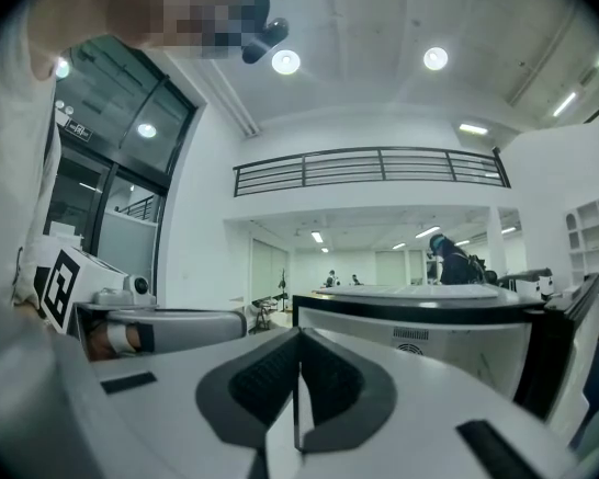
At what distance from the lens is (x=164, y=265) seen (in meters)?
1.969

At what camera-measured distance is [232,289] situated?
11.215 feet

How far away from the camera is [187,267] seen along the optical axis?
91.35 inches

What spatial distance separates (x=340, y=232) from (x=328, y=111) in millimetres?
3360

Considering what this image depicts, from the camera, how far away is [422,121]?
292.4cm

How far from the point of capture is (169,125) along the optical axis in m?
2.180

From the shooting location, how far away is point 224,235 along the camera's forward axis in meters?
3.292

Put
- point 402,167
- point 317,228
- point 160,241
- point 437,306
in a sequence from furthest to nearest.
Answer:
point 317,228
point 402,167
point 160,241
point 437,306

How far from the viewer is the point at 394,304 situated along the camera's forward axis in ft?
0.705

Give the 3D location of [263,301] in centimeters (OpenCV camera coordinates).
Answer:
(-109.2, 189.5, 475.0)

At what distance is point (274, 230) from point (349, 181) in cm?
292.4

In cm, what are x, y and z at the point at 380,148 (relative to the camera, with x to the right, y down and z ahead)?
(162.1, -186.9, 291.6)

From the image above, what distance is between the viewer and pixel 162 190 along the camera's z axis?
2163 mm

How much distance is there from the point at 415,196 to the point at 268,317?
4.274 meters

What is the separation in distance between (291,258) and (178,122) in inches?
213.72

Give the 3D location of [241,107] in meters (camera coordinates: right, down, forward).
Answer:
(-1.320, -3.001, 3.104)

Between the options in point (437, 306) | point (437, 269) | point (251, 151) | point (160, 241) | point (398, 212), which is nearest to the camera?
point (437, 306)

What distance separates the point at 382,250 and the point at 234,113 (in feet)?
21.182

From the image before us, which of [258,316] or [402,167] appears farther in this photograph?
[258,316]

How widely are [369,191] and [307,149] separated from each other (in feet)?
5.459

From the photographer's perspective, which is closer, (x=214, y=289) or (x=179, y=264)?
(x=179, y=264)

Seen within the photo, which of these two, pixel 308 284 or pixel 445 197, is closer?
pixel 445 197

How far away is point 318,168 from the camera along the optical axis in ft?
10.431
